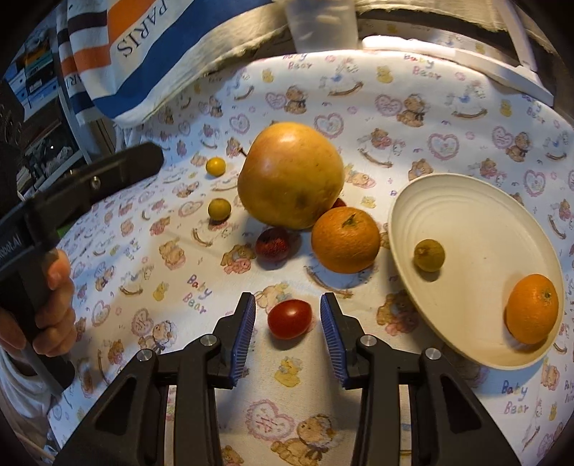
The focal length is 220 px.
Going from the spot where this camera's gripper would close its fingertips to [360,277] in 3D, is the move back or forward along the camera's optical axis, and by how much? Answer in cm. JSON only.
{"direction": "forward", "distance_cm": 2.4}

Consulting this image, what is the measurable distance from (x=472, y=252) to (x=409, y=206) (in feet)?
0.236

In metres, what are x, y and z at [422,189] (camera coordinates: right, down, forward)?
(0.128, -0.050, 0.177)

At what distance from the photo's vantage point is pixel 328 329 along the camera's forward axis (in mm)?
100

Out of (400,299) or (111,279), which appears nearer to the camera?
(400,299)

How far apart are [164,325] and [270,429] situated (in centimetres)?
11.4

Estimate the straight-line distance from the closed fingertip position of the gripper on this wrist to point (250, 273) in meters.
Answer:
0.053

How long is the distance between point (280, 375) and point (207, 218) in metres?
0.178

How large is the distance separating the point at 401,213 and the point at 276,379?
156 mm

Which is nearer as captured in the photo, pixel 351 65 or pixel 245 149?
pixel 351 65

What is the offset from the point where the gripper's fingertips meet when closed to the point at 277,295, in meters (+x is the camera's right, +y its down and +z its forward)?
(-0.008, 0.002, 0.026)

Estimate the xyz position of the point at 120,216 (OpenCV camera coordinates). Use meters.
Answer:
(-0.278, -0.042, 0.286)

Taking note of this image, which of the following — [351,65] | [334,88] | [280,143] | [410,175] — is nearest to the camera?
[280,143]

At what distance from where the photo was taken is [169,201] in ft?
0.907

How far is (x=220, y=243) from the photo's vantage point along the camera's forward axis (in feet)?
0.656

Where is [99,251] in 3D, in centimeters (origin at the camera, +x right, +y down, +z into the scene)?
(-27.6, 1.4, 23.6)

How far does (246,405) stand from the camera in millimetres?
104

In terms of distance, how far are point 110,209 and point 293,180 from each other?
41.7 centimetres

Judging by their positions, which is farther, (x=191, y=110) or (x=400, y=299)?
(x=191, y=110)

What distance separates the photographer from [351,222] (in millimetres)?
140

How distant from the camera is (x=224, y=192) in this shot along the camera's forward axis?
0.262 m

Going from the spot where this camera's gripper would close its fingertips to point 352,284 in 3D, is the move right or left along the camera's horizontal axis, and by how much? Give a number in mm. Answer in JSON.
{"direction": "right", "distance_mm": 46}

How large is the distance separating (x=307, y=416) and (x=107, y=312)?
21.0 centimetres

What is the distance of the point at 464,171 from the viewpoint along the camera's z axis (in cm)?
17.4

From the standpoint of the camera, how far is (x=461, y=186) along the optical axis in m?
0.172

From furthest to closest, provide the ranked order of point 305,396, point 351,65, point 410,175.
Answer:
point 410,175 → point 351,65 → point 305,396

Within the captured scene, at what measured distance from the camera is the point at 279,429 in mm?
92
